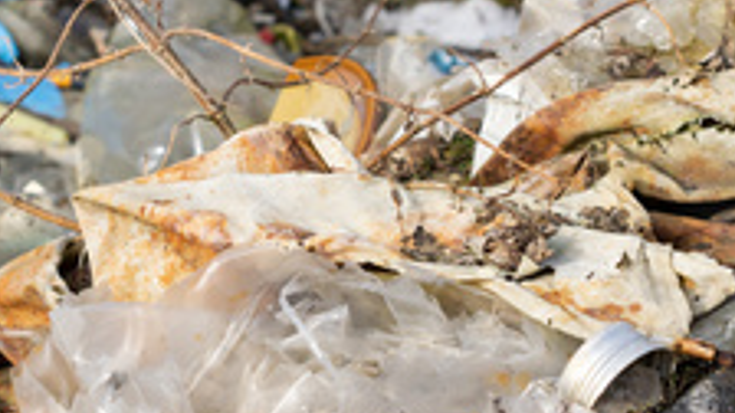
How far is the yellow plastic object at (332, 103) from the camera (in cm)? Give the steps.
Edge pixels: (278, 92), (375, 130)
Actual size ≈ 23.7 cm
Apparent size = √((375 - 278)² + (130 - 92)²) = 104 px
Focal length ≈ 1300 px
Distance = focal length · actual size / apparent size = 1300 · 23.7 / 104 = 296.2 cm
